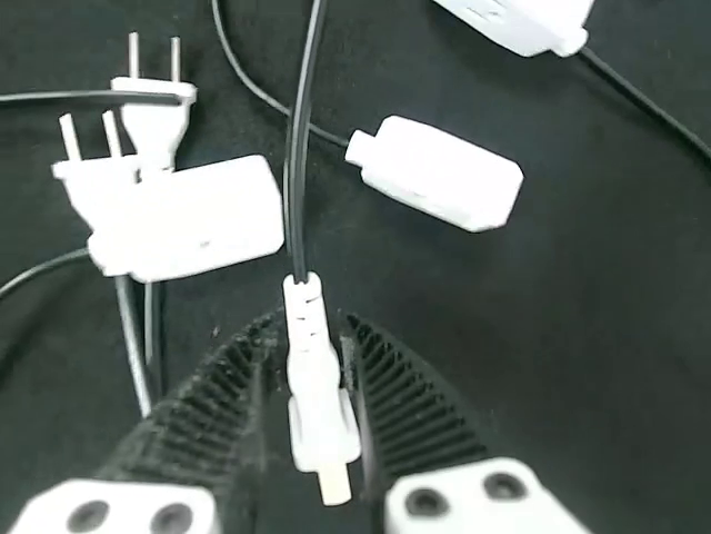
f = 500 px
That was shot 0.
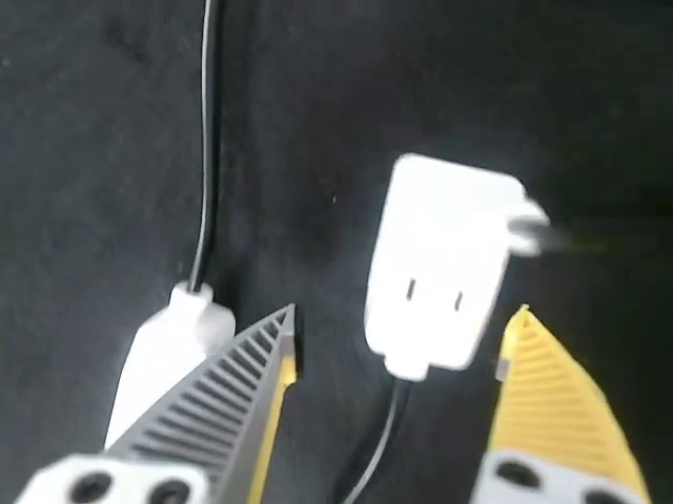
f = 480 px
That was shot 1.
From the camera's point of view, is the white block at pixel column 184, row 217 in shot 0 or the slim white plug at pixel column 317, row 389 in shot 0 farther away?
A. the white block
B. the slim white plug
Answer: A
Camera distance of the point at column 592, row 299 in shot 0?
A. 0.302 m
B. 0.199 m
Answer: B
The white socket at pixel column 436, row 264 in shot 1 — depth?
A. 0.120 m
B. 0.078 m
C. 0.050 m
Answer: A
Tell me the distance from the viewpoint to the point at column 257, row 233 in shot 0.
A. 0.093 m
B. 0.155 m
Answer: B
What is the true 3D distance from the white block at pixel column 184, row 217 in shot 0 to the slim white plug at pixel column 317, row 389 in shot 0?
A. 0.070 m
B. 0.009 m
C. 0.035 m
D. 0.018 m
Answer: A
